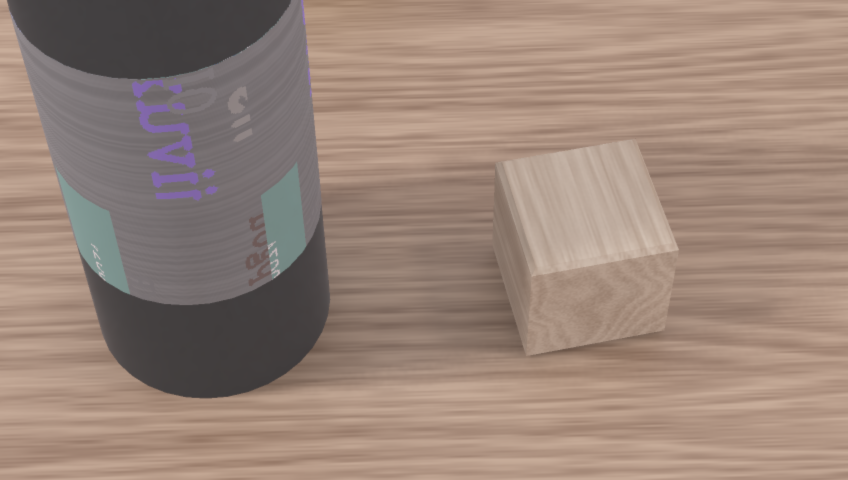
Looking at pixel x=719, y=55 and pixel x=238, y=401, the one further back is pixel x=719, y=55.
Looking at pixel x=294, y=73 and pixel x=673, y=419, the one further back is pixel x=673, y=419.
Looking at pixel x=282, y=9 and the cube at pixel x=582, y=246, the one further back is the cube at pixel x=582, y=246.
